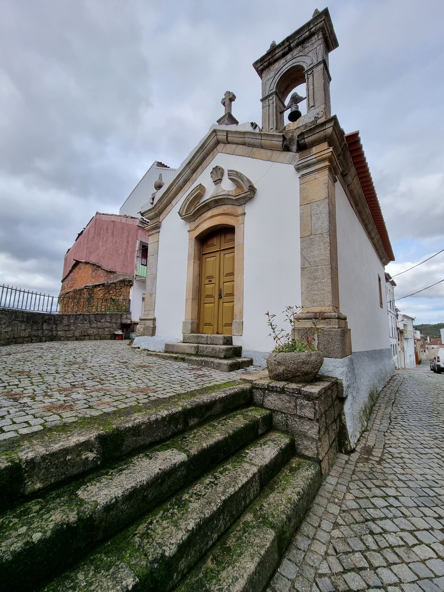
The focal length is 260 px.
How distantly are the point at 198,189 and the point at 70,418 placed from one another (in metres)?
4.97

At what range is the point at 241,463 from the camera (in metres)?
2.03

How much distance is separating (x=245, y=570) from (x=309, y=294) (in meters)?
3.08

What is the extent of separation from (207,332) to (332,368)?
8.74 feet

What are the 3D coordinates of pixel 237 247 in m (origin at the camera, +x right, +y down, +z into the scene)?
(0.29, -0.90, 4.88)

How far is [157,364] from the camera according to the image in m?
4.35

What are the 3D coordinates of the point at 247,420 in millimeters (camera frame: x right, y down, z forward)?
(240, 1177, 2471)

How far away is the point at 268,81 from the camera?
5.55 m

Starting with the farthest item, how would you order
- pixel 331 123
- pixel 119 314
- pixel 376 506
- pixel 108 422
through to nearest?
pixel 119 314 → pixel 331 123 → pixel 376 506 → pixel 108 422

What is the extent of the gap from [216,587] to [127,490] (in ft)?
2.04

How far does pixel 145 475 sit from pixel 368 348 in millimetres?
5730

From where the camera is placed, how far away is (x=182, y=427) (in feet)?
6.91

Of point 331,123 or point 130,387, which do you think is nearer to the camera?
point 130,387

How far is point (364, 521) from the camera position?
6.79 feet

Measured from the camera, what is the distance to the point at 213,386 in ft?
9.67

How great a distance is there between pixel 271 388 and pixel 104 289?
13611 mm

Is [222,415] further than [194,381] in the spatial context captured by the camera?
No

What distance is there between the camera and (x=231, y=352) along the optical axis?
14.4 feet

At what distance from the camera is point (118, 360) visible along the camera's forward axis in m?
4.59

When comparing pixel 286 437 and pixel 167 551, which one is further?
pixel 286 437

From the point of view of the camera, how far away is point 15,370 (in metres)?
3.55

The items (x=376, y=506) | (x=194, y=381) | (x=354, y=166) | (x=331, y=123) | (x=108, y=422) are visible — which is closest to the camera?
(x=108, y=422)

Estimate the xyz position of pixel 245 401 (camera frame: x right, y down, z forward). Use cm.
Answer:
(26, 117, 289)
